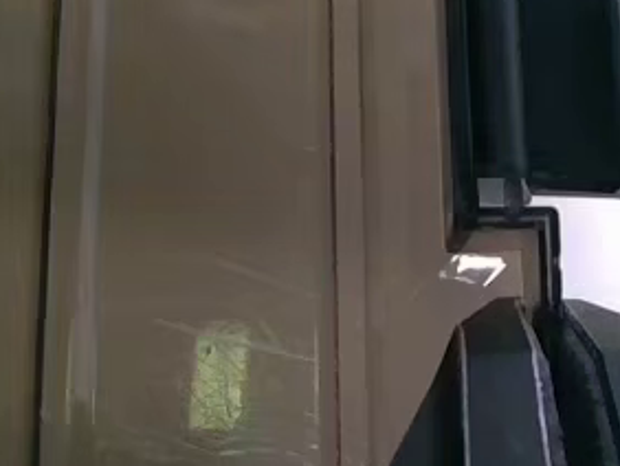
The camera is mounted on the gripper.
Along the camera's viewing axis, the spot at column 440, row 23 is eleven centimetres out.
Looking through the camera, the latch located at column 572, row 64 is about eleven centimetres away.
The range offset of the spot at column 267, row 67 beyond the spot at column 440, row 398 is six centimetres.
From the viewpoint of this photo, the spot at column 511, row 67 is ten centimetres away.
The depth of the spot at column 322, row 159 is thirteen centimetres.
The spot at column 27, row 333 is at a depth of eleven centimetres.
